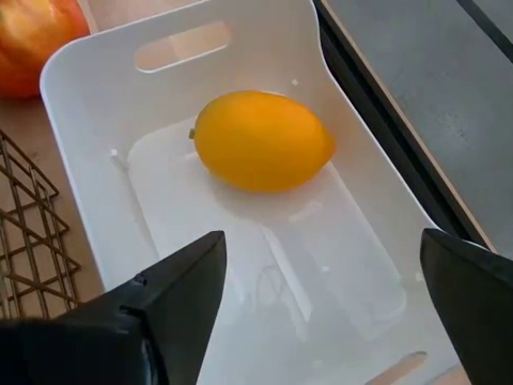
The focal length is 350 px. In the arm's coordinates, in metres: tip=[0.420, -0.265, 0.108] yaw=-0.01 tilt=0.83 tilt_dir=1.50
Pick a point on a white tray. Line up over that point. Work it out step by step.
White tray: at (298, 266)
Spot straight below the gripper: (294, 306)
Offset right in the image ≈ 0.003 m
Offset up in the image ≈ 0.022 m
Image right, in the arm's axes = (cos(yaw), sin(yaw)) = (cos(-0.01), sin(-0.01)) = (1.000, -0.010)
Image up, in the arm's axes = (-sin(yaw), cos(yaw)) = (0.010, 1.000)
Move = offset right × image right + offset up × image up = 0.003 × (1.000, -0.010) + 0.022 × (0.010, 1.000) = (0.003, 0.022) m
New position = tip + move = (0.420, -0.265) + (0.003, 0.022) = (0.423, -0.243) m
Length of the move = √(0.003² + 0.022²) = 0.022 m
Lined up to begin with (within 0.02 m)? 0.022 ≥ 0.02, so no
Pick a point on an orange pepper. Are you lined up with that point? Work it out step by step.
Orange pepper: at (10, 43)
Spot straight below the gripper: (294, 306)
Offset right in the image ≈ -0.167 m
Offset up in the image ≈ 0.133 m
Image right, in the arm's axes = (cos(yaw), sin(yaw)) = (cos(-0.01), sin(-0.01)) = (1.000, -0.010)
Image up, in the arm's axes = (-sin(yaw), cos(yaw)) = (0.010, 1.000)
Move = offset right × image right + offset up × image up = -0.167 × (1.000, -0.010) + 0.133 × (0.010, 1.000) = (-0.166, 0.135) m
New position = tip + move = (0.420, -0.265) + (-0.166, 0.135) = (0.254, -0.130) m
Length of the move = √((-0.166)² + 0.135²) = 0.214 m
Lined up (within 0.02 m)? 0.214 ≥ 0.02, so no
